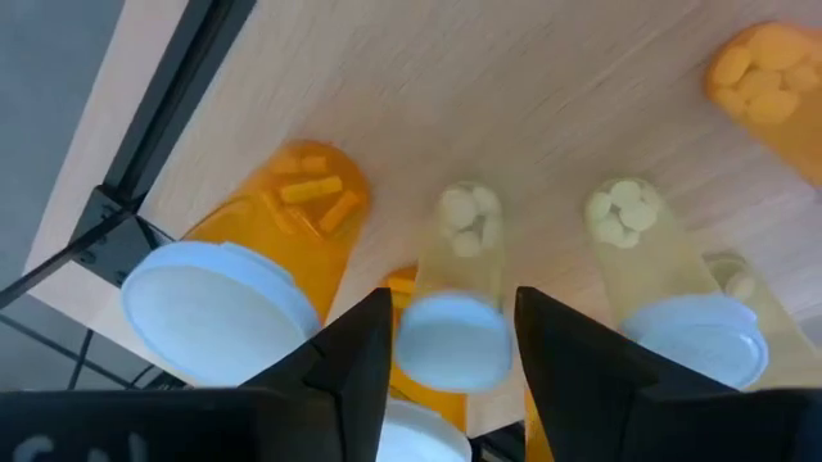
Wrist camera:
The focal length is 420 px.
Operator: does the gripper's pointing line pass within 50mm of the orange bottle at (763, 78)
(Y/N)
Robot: N
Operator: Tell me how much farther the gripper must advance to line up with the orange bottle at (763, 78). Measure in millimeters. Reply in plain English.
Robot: Along the gripper's pointing direction, the orange bottle at (763, 78) lies ahead of the fingertips by 7mm.
